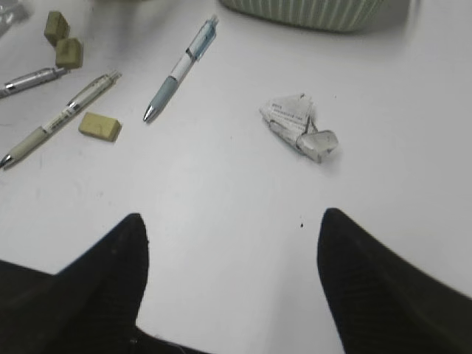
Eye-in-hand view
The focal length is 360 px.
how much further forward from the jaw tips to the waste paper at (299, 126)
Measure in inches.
about 8.4in
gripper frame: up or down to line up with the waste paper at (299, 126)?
down
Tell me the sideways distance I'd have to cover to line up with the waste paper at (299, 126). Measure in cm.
right by 6.4cm
